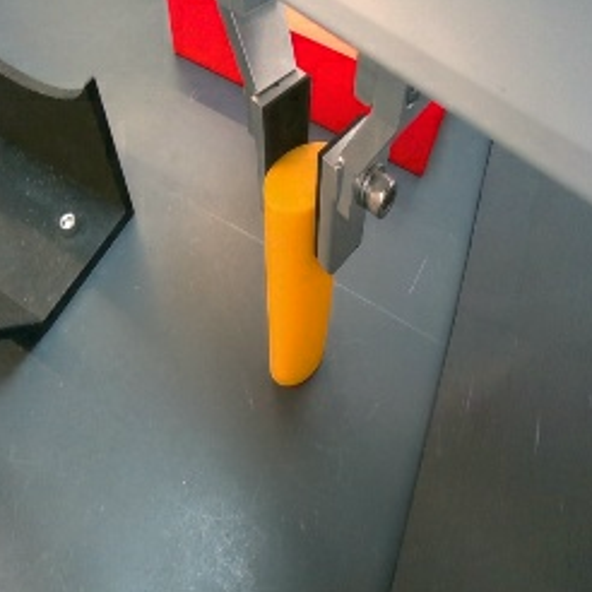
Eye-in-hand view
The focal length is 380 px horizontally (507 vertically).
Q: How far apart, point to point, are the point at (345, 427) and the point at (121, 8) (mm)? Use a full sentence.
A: The estimated distance from the point at (121, 8) to the point at (345, 427) is 356mm.
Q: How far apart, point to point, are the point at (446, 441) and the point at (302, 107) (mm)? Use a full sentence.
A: The estimated distance from the point at (302, 107) to the point at (446, 441) is 136mm.
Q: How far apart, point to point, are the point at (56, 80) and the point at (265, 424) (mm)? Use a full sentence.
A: The estimated distance from the point at (265, 424) to the point at (56, 80) is 275mm.
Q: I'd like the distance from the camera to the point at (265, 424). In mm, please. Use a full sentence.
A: From the viewpoint of this photo, the point at (265, 424) is 198mm away.
